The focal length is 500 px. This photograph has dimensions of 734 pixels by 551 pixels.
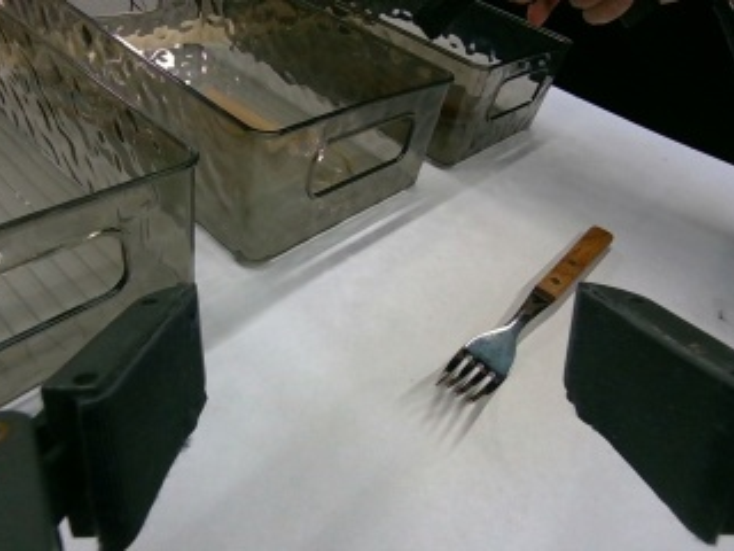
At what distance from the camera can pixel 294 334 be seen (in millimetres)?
228

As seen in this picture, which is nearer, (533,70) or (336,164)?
(336,164)

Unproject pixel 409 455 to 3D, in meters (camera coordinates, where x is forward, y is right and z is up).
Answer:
(0.197, 0.017, -0.071)

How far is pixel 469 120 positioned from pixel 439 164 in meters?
0.040

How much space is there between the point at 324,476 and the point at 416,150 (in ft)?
0.673

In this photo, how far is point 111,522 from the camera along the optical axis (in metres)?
0.065

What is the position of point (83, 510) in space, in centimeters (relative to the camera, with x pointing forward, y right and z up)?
(6.4, -3.8, -3.1)

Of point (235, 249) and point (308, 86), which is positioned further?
point (308, 86)

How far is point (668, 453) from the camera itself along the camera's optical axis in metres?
0.078

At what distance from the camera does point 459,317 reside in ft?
0.854

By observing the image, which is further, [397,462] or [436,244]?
[436,244]

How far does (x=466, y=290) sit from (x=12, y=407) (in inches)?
8.39

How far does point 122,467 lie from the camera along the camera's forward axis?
6.5 cm

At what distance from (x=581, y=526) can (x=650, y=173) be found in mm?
357

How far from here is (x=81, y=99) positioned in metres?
0.221

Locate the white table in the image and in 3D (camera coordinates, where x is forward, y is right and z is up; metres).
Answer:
(342,414), at (0.203, -0.010, -0.057)

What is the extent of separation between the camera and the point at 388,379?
8.71 inches

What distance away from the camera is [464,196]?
0.349 metres

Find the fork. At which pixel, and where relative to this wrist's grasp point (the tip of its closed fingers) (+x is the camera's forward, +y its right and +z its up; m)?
(524, 313), offset (0.151, 0.077, -0.012)
